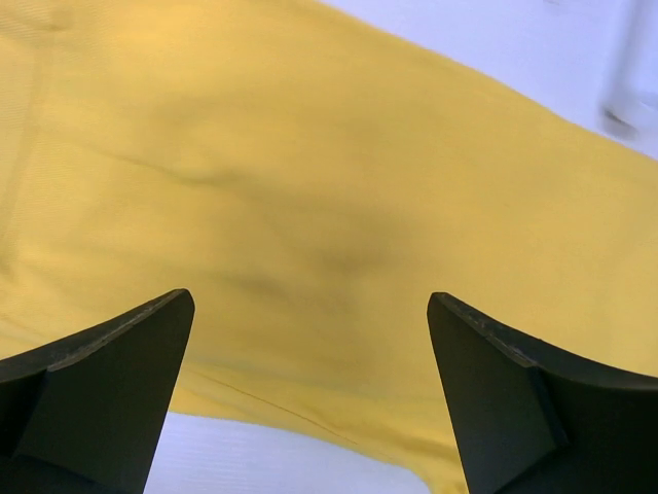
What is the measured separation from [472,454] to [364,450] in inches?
8.09

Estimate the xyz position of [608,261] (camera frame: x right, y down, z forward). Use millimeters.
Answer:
(214, 6, 300)

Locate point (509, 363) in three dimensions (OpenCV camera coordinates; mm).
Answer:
(39, 23, 85)

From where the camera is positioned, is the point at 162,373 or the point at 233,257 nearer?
the point at 162,373

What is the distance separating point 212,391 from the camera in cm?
27.0

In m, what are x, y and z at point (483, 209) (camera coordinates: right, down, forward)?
(0.112, -0.031, 0.281)

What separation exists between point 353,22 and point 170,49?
11.4cm

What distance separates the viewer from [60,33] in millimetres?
229

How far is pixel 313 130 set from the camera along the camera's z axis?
257 mm

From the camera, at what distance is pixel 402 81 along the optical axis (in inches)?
10.28

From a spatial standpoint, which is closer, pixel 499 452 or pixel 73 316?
pixel 499 452

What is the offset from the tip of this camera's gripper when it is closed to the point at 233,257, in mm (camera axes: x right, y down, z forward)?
(-53, -14, 111)

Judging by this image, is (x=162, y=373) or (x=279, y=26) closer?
(x=162, y=373)

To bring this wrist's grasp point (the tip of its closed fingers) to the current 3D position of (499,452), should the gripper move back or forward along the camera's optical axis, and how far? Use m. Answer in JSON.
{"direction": "back", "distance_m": 0.059}

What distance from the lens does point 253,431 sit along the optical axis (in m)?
0.277

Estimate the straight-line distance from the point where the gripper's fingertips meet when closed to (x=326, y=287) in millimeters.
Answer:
122

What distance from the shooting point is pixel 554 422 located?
68mm

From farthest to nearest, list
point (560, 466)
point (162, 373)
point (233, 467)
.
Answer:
point (233, 467) → point (162, 373) → point (560, 466)

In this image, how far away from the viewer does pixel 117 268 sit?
250 mm

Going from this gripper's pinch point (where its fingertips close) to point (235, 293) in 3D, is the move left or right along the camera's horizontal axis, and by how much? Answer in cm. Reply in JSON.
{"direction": "left", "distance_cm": 5.3}

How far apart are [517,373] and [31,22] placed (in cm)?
29.6

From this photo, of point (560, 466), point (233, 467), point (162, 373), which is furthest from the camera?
point (233, 467)

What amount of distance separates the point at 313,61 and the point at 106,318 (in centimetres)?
20.9

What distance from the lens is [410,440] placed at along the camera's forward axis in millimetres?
296

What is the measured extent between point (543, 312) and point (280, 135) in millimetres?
229

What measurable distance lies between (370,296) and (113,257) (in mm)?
168

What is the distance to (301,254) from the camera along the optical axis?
0.266 metres
